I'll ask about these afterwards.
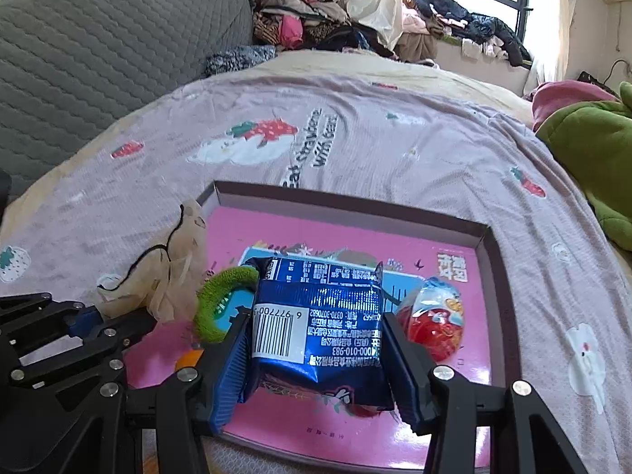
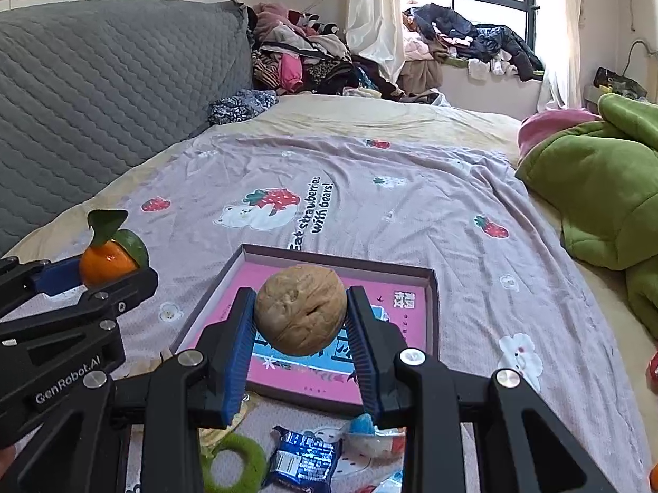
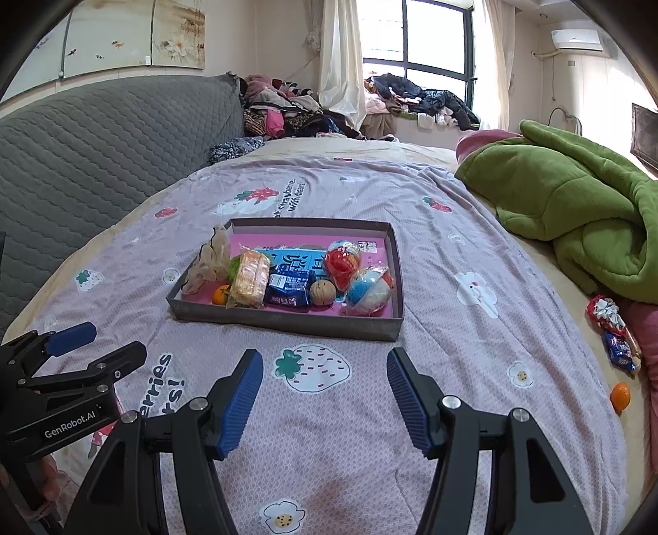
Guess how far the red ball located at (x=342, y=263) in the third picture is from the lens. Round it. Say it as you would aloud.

Thirty-one centimetres

